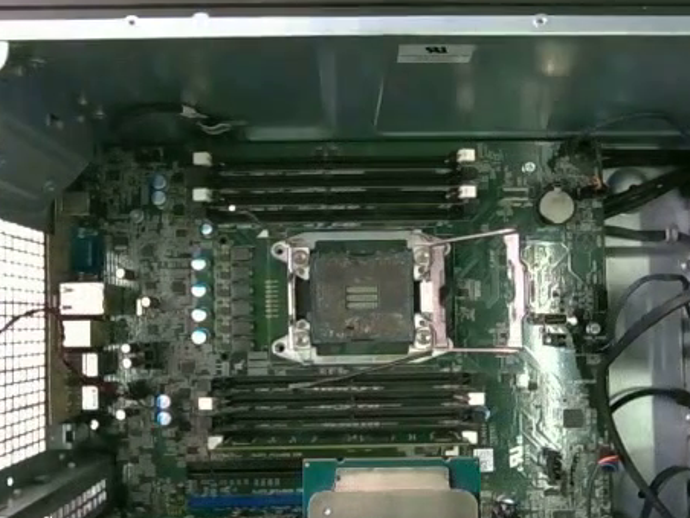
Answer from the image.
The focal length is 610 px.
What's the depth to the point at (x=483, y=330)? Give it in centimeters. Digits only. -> 34.9
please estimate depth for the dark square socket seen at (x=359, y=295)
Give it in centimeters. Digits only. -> 34.8
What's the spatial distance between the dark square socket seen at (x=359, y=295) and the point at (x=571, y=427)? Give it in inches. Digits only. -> 5.7
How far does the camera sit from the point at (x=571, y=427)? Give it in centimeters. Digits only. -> 34.2
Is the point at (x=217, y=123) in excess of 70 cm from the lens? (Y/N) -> N
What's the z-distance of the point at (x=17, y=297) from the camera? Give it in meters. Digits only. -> 0.287
